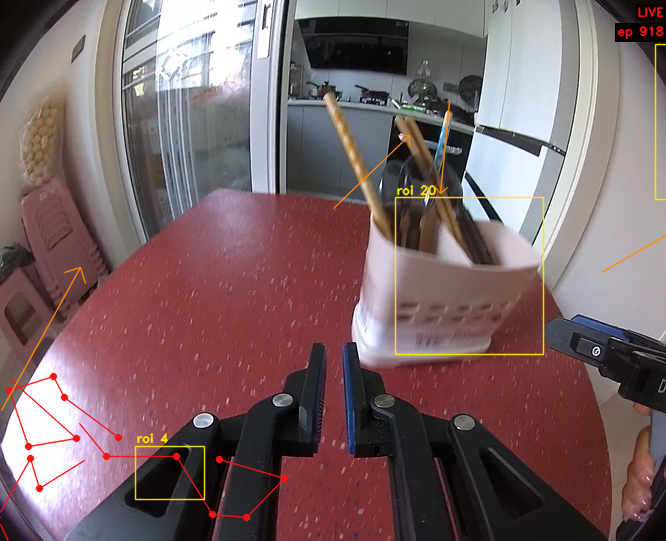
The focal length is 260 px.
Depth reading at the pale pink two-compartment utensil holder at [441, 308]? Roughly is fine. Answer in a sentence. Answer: The scene depth at the pale pink two-compartment utensil holder at [441, 308] is 19 centimetres.
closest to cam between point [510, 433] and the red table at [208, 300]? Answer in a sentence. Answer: Looking at point [510, 433] and the red table at [208, 300], the camera sits closer to point [510, 433].
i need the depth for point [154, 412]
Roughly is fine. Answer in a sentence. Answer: The z-distance from the camera to point [154, 412] is 17 centimetres.
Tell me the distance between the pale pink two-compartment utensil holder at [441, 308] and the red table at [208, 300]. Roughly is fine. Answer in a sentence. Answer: The direct distance between the pale pink two-compartment utensil holder at [441, 308] and the red table at [208, 300] works out to 26 centimetres.
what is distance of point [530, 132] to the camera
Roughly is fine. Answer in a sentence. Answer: Along the camera's viewing axis, point [530, 132] is 44 centimetres out.
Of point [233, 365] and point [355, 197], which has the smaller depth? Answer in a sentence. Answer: Of point [355, 197] and point [233, 365], the one nearer the lens is point [233, 365].
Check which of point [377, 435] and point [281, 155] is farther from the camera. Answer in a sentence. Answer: Of point [377, 435] and point [281, 155], the one with the larger depth is point [281, 155].
